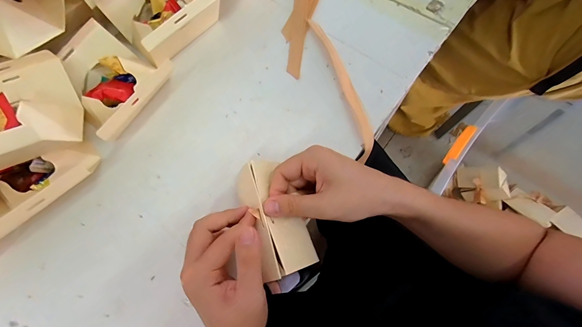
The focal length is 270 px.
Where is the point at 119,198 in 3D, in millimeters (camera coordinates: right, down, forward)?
(-233, 48, 374)

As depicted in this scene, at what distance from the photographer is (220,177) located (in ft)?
1.23

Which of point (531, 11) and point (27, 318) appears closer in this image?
point (27, 318)

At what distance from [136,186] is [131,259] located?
0.313 ft

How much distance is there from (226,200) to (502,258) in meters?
0.35

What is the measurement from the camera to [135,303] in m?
0.34

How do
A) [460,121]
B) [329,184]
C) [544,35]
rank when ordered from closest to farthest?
1. [329,184]
2. [544,35]
3. [460,121]

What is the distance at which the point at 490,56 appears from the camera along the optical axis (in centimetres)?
65.9

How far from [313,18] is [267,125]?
7.87 inches

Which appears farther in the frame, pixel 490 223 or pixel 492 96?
pixel 492 96

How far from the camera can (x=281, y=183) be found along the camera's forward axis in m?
0.30

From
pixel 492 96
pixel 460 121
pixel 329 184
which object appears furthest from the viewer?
pixel 460 121

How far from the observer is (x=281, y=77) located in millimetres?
419

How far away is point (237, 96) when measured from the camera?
1.359ft

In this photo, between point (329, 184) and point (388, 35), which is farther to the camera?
point (388, 35)

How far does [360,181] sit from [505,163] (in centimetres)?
109.0

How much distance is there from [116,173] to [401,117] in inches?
37.95

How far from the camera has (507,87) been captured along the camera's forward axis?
2.219 feet

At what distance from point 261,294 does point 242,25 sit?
0.41 metres

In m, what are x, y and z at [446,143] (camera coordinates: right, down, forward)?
(0.639, -0.082, 1.123)

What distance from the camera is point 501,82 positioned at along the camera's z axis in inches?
26.58

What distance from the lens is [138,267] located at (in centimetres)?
34.8

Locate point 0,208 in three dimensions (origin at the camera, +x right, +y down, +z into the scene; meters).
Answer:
(-0.411, 0.064, 0.388)
